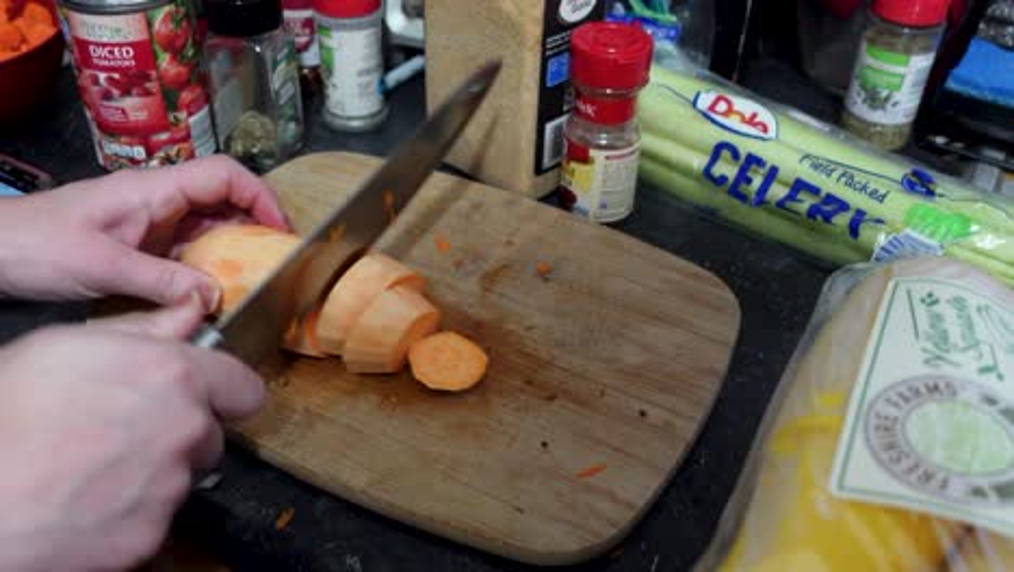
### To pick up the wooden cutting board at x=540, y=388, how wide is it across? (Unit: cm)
22.7 centimetres

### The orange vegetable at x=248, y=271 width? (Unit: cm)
5.4 centimetres

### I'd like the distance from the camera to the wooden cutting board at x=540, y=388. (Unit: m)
0.749 metres

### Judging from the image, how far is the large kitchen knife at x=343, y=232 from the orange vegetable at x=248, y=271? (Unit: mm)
59 millimetres

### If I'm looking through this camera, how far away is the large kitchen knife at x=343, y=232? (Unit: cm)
72.8 centimetres

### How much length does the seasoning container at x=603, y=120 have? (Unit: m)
0.113 metres

